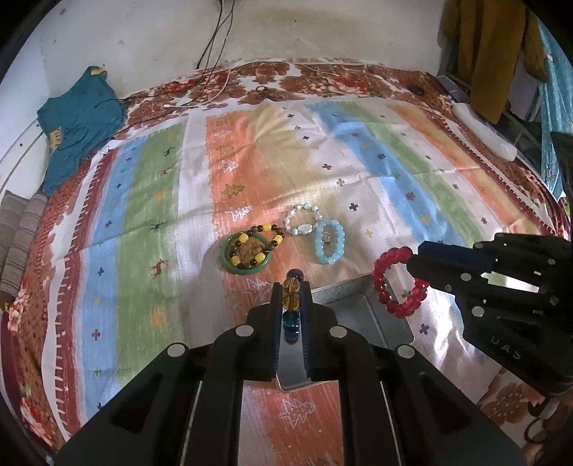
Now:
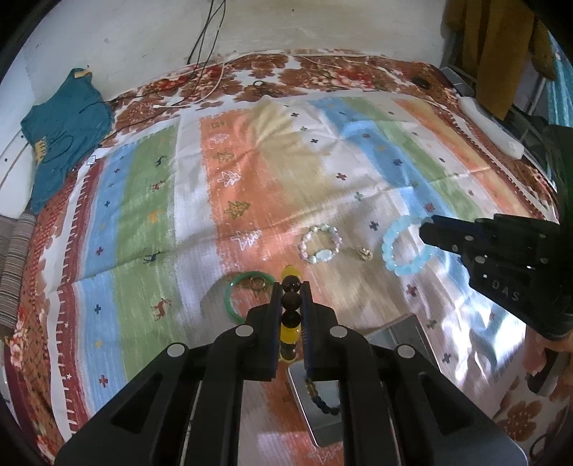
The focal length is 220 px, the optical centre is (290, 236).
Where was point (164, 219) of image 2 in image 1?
[169, 196]
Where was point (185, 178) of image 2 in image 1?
[189, 165]
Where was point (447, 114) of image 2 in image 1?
[440, 119]
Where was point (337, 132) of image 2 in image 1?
[327, 131]
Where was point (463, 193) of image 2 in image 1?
[447, 186]
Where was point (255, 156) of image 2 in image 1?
[252, 149]
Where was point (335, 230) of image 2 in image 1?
[316, 209]
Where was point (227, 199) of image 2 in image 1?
[225, 182]
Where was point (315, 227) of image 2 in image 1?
[299, 205]
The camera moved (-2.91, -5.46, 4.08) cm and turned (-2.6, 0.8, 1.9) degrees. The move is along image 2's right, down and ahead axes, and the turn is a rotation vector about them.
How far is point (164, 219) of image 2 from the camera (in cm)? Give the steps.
Same point in image 1: (169, 196)
Lens distortion: too large to triangulate
Depth by eye ≈ 32.0 cm
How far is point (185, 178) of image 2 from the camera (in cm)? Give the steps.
Same point in image 1: (189, 165)
Lens distortion: too large to triangulate
Depth by eye ≈ 37.0 cm
